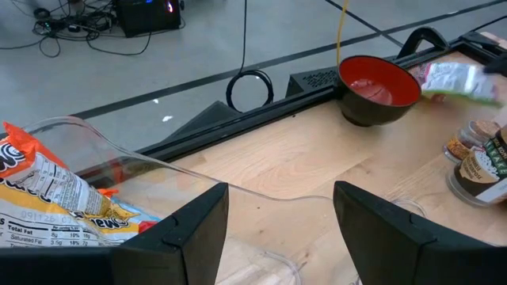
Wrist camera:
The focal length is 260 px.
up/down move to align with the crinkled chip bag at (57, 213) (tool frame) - 3.4 centimeters down
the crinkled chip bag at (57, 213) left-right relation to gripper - Left
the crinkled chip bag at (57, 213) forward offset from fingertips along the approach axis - 3.1 centimeters
